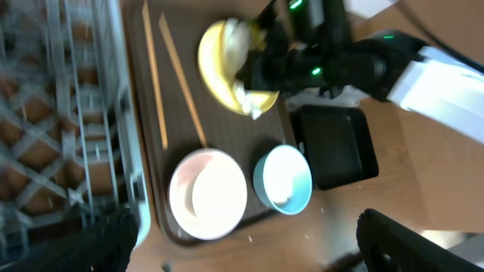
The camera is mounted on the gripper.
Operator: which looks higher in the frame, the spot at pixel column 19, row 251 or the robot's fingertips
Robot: the robot's fingertips
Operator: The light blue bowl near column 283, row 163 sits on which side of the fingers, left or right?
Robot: right
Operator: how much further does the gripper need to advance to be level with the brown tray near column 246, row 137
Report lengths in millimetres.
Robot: 346mm
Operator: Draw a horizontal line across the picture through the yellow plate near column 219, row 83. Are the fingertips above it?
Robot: no
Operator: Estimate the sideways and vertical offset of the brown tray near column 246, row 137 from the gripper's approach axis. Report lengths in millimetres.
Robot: 5mm to the right / 133mm down
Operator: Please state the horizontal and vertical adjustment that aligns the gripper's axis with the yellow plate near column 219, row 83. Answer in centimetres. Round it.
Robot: 4cm to the left / 4cm down
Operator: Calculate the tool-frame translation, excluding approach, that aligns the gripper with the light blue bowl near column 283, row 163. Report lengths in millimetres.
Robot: 78mm to the right / 187mm down
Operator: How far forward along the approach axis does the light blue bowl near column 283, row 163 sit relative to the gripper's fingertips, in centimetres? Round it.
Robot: 34cm
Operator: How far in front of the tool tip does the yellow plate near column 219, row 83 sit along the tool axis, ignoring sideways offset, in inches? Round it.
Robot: 15in
